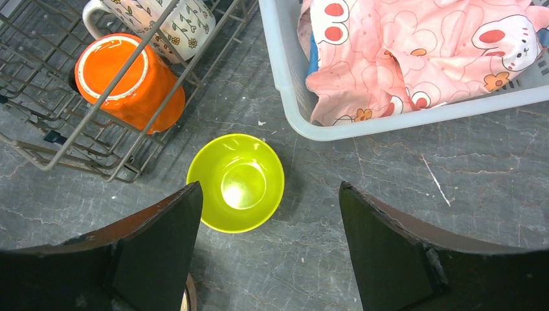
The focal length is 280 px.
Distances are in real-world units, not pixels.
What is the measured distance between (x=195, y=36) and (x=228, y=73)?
3.25 inches

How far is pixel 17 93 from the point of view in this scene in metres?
0.43

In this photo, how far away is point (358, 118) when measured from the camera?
0.35 meters

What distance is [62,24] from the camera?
0.47 meters

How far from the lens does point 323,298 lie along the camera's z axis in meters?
0.32

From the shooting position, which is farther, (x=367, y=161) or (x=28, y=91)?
(x=28, y=91)

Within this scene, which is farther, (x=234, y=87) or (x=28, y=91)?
(x=28, y=91)

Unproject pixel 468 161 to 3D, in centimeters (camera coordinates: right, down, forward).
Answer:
(24.0, 0.6, 34.1)

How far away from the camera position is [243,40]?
418 mm

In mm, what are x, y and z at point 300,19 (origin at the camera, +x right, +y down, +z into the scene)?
(38, -186, 380)

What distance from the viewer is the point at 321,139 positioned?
263 millimetres

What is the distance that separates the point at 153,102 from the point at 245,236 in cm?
19.0

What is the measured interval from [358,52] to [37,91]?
0.49m

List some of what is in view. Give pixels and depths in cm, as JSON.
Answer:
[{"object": "lime-green bowl", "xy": [236, 183], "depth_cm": 35.9}]

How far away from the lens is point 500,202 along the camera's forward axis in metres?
0.33

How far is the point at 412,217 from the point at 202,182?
0.922 ft

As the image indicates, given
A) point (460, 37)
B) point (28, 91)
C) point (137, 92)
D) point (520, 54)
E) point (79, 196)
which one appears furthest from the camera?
point (28, 91)

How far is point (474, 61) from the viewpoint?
314 millimetres
